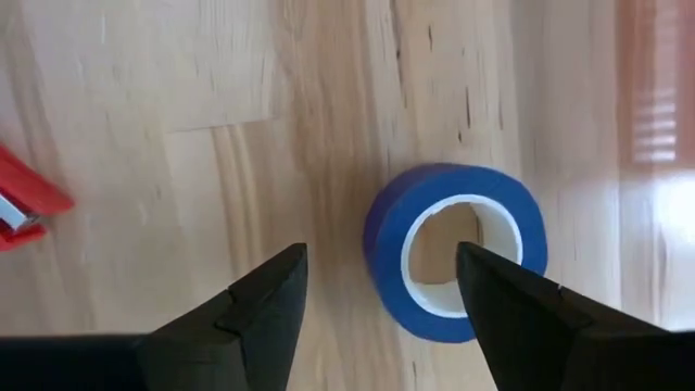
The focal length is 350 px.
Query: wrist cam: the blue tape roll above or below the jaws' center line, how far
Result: In the wrist view, the vertical jog that puts the tool tip in line with the blue tape roll is 0.020 metres up.
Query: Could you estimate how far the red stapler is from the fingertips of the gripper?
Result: Right now, the red stapler is 0.116 metres from the gripper tips.
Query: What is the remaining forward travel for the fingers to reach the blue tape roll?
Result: Looking down the gripper's axis, the fingertips are behind the blue tape roll by 0.010 metres.
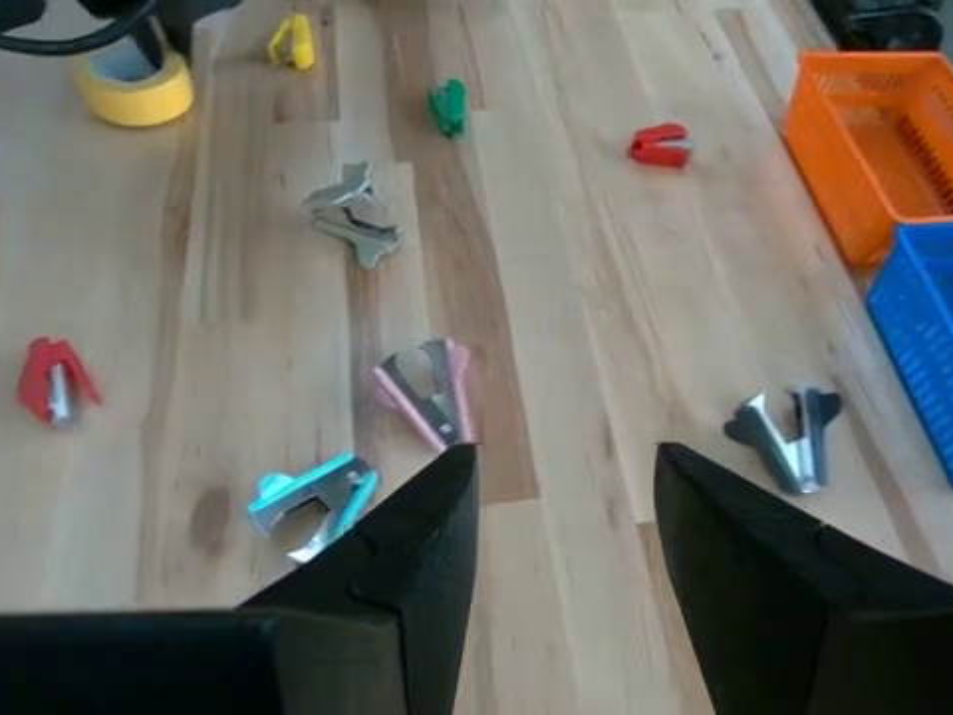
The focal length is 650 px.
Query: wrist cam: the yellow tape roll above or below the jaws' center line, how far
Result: In the wrist view, the vertical jog that puts the tool tip in line with the yellow tape roll is 0.069 metres up.
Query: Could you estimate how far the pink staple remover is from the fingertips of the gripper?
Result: Right now, the pink staple remover is 0.214 metres from the gripper tips.
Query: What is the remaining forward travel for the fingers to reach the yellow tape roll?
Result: Looking down the gripper's axis, the fingertips are behind the yellow tape roll by 0.323 metres.
